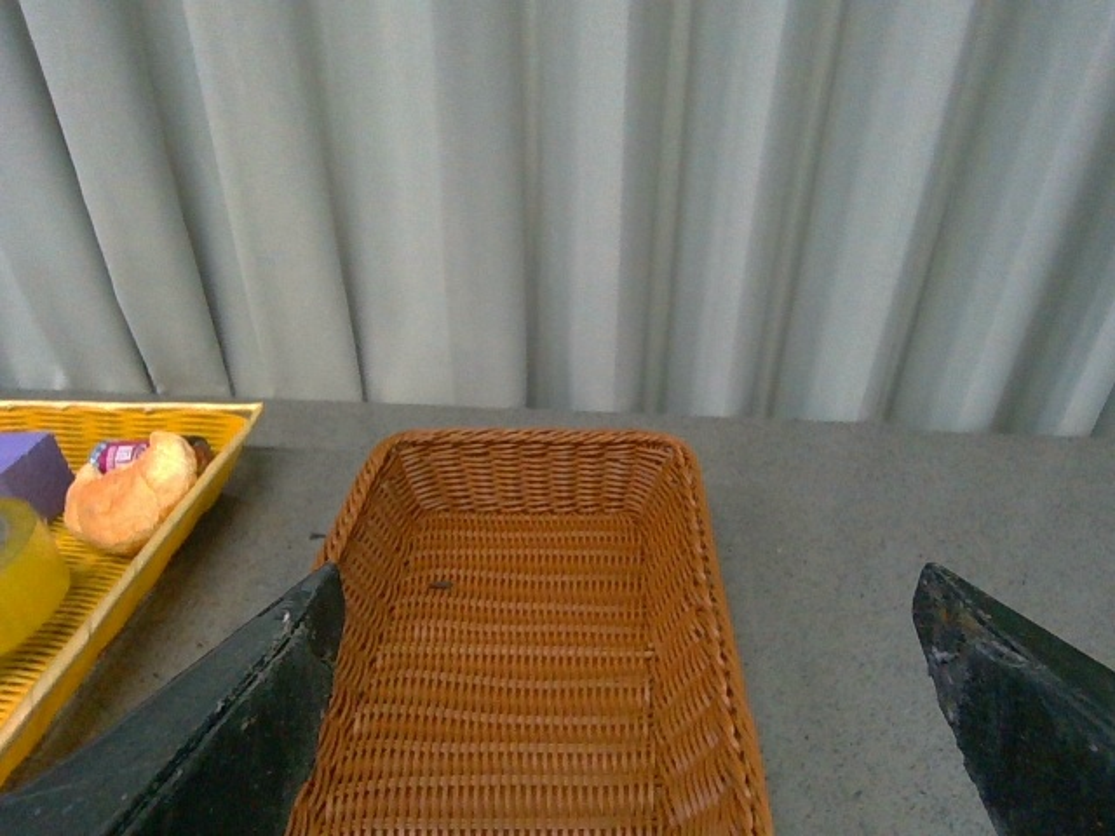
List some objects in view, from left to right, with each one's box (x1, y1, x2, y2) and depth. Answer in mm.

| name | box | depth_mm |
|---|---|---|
| yellow plastic basket | [0, 401, 261, 782] | 366 |
| purple box | [0, 432, 73, 521] | 529 |
| yellow cylindrical container | [0, 498, 70, 655] | 449 |
| orange plush toy | [64, 430, 199, 556] | 488 |
| brown wicker basket | [287, 430, 772, 834] | 441 |

